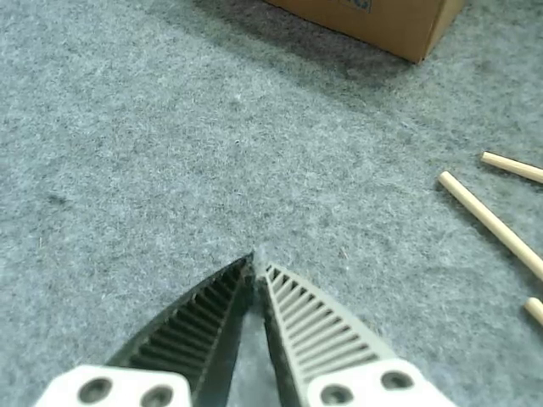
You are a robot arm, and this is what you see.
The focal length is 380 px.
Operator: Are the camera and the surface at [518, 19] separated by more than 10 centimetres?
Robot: Yes
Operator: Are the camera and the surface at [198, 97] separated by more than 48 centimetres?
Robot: No
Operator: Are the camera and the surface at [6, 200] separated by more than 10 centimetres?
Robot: Yes
